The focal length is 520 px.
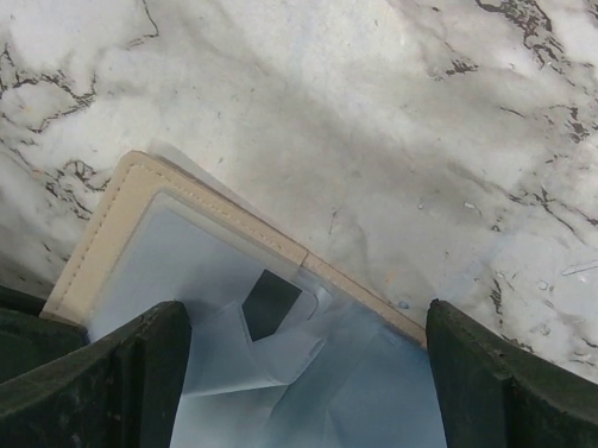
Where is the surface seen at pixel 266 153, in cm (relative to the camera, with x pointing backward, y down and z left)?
(-14.9, -2.0, 0.9)

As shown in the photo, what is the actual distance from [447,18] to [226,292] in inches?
3.80

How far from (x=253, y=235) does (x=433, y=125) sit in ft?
0.19

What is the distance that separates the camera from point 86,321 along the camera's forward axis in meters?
0.16

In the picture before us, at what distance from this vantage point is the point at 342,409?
0.16m

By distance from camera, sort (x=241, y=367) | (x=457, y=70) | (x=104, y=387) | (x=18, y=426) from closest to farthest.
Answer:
(x=18, y=426) → (x=104, y=387) → (x=457, y=70) → (x=241, y=367)

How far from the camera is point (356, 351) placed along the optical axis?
0.499 feet

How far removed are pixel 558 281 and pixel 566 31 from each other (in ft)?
0.22

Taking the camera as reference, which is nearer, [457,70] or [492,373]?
[492,373]

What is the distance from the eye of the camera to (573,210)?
136 mm

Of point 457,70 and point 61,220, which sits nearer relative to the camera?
point 457,70

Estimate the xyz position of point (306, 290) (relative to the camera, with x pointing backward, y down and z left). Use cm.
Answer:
(-15.0, 2.0, -0.2)

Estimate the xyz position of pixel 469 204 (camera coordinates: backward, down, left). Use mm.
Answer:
(-141, -5, -47)

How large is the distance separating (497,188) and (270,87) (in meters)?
0.07

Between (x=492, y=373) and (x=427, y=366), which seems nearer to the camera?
(x=492, y=373)

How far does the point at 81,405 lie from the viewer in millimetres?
85

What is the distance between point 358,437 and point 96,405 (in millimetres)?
94

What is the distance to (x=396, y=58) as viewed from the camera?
5.38 inches

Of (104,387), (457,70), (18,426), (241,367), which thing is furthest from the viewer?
(241,367)

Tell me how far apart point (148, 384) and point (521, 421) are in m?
0.08

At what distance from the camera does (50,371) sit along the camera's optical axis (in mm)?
95

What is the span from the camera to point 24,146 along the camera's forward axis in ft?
0.53

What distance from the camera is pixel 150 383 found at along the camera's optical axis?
116 millimetres
